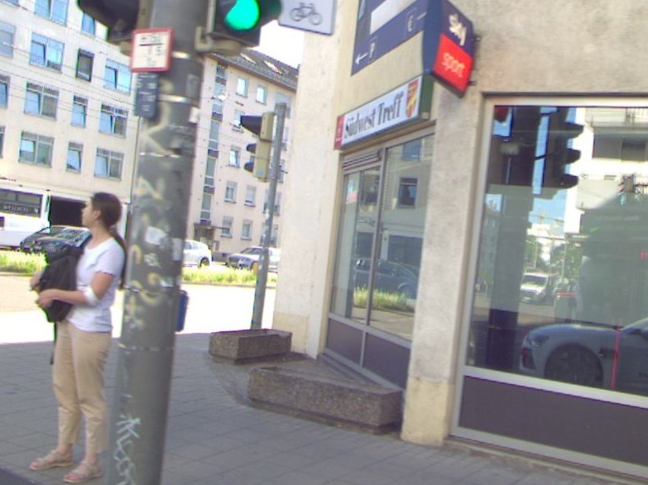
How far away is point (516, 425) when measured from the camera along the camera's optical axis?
5.91m

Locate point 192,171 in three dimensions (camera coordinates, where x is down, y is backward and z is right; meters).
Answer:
(-0.33, -4.04, -0.64)

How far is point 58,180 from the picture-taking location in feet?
167

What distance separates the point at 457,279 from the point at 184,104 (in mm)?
2919

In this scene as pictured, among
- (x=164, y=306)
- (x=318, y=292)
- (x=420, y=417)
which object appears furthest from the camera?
(x=318, y=292)

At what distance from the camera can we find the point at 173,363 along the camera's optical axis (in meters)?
3.99

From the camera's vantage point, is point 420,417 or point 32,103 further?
point 32,103

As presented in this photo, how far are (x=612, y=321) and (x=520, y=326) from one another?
0.73 meters

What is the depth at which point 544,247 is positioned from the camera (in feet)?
19.5

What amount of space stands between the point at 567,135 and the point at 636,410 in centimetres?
215

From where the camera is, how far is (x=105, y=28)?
13.8 ft

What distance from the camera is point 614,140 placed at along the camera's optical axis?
593 centimetres

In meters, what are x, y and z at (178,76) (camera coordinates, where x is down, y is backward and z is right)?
(-0.76, -3.94, -0.69)

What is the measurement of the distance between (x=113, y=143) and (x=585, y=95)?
2026 inches

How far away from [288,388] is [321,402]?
33 cm

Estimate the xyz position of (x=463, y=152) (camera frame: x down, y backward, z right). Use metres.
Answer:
(-0.66, -6.18, 1.06)

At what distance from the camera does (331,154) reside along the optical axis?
11163 millimetres

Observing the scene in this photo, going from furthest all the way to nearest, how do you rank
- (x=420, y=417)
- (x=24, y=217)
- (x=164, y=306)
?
(x=24, y=217), (x=420, y=417), (x=164, y=306)

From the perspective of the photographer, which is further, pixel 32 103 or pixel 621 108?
pixel 32 103

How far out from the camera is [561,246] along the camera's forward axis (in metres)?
5.88

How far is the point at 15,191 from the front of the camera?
49.2 m

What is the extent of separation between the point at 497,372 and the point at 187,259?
299 centimetres

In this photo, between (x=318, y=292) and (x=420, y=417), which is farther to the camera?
(x=318, y=292)
